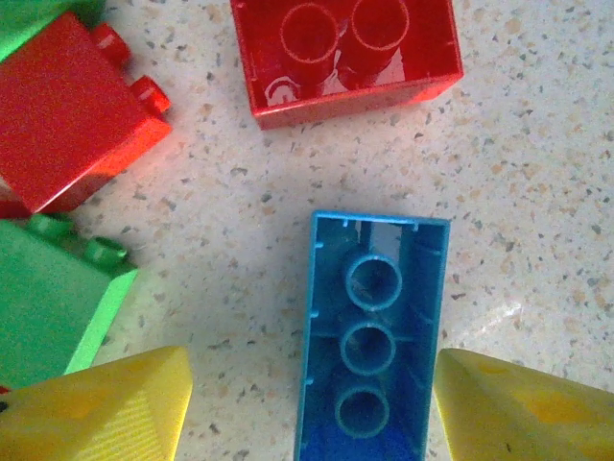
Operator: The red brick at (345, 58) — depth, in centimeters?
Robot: I'd say 9.6cm.
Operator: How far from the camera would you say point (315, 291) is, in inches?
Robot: Depth: 4.0in.
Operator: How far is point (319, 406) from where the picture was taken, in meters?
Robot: Somewhere near 0.101m.
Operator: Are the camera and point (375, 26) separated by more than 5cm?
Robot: yes
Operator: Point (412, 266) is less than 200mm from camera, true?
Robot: yes
